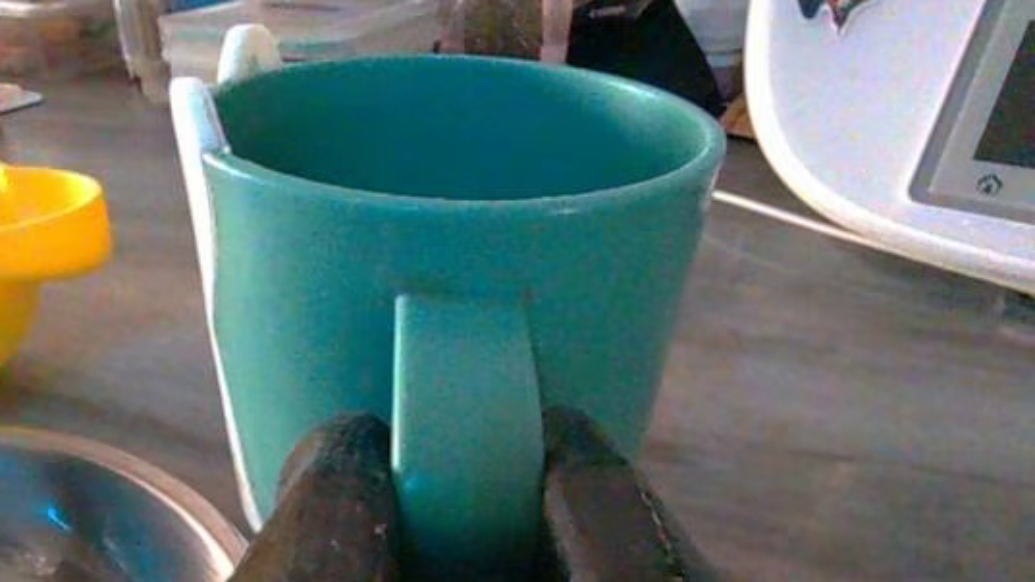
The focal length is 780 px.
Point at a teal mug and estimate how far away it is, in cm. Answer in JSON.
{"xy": [446, 243], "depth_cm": 8.8}
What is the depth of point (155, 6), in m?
0.50
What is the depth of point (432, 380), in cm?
8.0
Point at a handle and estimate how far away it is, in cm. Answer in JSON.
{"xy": [467, 415], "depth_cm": 7.7}
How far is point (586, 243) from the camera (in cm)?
9.2
